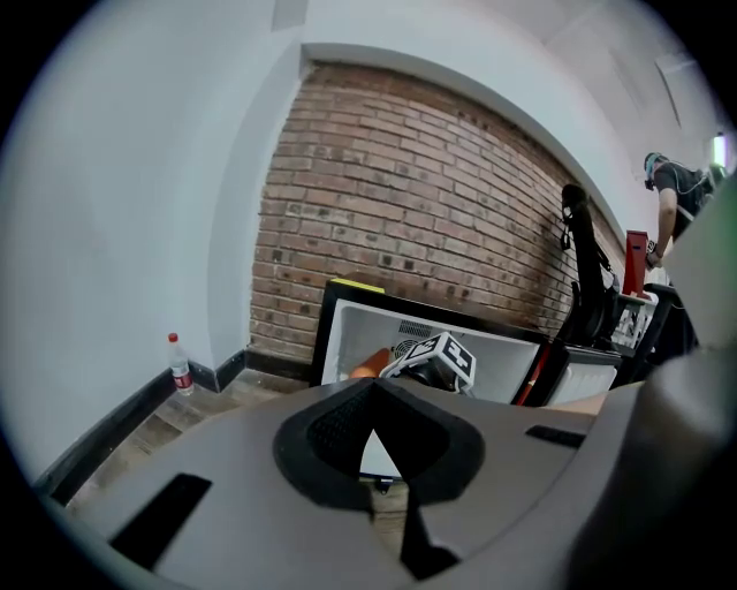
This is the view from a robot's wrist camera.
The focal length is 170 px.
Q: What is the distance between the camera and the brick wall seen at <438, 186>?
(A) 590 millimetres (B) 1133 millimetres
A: A
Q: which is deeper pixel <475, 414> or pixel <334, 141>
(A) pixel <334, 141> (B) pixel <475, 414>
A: A
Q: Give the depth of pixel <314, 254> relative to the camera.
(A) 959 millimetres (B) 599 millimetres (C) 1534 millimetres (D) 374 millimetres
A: B
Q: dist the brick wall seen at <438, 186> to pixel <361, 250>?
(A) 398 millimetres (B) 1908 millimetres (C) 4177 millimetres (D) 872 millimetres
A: A
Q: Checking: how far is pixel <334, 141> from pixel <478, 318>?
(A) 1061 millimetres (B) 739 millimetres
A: B
